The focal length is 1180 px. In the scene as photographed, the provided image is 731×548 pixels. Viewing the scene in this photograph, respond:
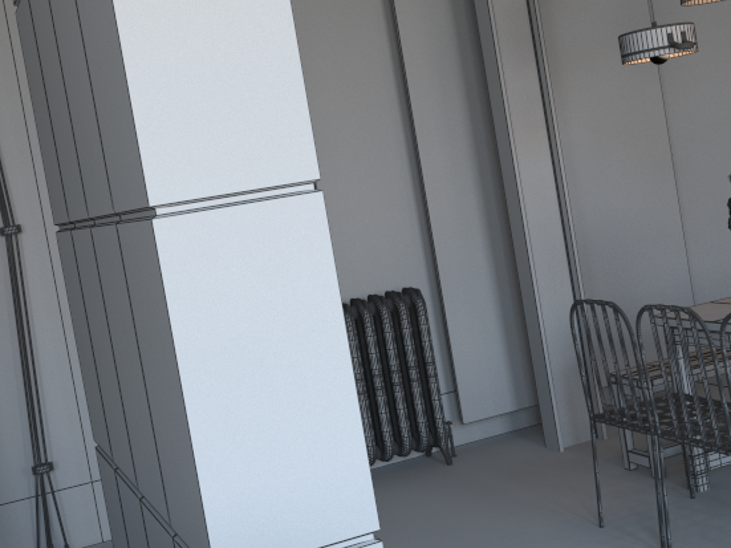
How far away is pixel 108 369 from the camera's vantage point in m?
3.72

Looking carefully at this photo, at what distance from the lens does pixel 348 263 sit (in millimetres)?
6534

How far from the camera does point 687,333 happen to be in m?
4.98

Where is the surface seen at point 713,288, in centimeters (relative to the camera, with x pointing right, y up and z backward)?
(221, -9, -737)

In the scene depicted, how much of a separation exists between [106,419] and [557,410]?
9.79 feet

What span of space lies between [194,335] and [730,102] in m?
5.66

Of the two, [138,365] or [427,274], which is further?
[427,274]

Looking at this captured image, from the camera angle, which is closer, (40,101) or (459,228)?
(40,101)

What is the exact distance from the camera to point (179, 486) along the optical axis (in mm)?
2839

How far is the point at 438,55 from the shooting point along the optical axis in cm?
651

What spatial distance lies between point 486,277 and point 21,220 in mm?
2498

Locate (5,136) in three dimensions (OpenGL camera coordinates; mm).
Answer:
(-1770, 683, -5910)

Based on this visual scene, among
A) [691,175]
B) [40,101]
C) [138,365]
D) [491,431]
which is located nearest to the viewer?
[138,365]

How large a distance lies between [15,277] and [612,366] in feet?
11.1

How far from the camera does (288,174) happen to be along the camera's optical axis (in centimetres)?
265

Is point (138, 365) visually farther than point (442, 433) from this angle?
No

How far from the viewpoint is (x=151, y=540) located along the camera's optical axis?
3.48m

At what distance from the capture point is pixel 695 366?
18.0 feet

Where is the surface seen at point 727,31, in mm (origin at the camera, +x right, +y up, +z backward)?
(2325, 1558, -7382)

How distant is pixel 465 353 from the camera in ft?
21.6

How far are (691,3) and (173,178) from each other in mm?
3280

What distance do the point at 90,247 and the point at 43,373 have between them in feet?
8.56

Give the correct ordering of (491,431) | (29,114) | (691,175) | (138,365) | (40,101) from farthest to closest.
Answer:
(691,175)
(491,431)
(29,114)
(40,101)
(138,365)
